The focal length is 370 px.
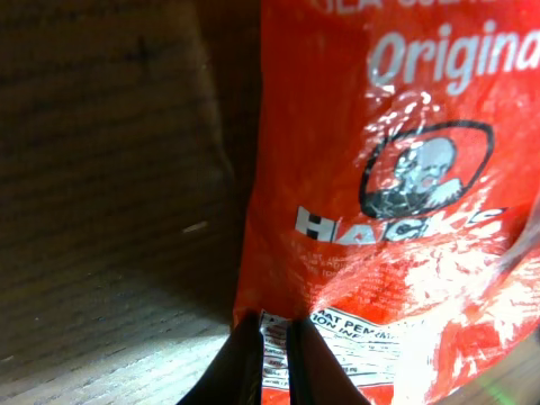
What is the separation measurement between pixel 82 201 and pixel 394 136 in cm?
5.7

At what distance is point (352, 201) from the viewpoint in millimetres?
70

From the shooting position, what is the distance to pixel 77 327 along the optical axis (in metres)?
0.08

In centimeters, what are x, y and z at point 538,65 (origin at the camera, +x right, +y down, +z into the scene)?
(4.9, -2.5, 6.6)

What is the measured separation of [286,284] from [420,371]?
0.247ft

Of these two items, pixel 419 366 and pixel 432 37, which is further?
pixel 419 366

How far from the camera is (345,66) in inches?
2.23

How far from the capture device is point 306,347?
2.87 inches

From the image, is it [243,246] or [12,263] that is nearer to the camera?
[12,263]

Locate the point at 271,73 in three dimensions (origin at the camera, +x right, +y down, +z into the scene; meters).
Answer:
(0.000, -0.023, 0.065)

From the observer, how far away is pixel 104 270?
7.4 centimetres

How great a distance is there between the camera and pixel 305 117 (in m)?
0.06

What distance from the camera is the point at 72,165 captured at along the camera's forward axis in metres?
0.06

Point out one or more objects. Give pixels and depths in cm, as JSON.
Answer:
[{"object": "bag", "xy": [414, 170], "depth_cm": 7.0}]

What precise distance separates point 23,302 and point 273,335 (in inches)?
2.16

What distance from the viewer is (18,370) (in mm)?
74

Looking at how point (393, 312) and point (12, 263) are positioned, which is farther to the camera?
point (393, 312)

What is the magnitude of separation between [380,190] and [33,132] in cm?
6.1
